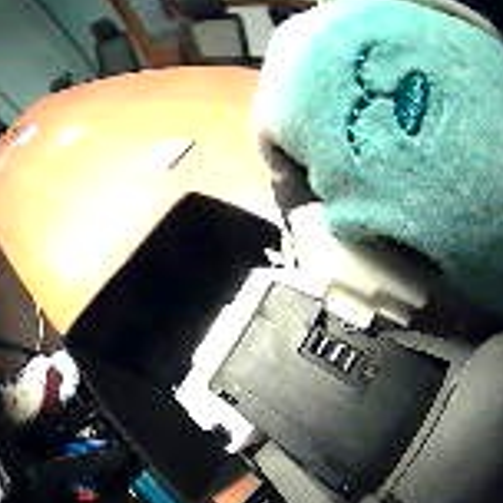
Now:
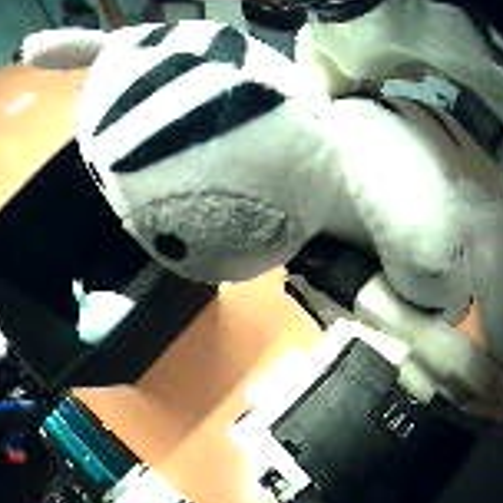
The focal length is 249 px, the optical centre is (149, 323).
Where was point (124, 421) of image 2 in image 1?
hidden
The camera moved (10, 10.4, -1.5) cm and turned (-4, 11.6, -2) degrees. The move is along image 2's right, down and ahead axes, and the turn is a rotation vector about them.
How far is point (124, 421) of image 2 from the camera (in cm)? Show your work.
Same point in image 1: hidden, so can't triangulate
Depth ≈ 50.0 cm
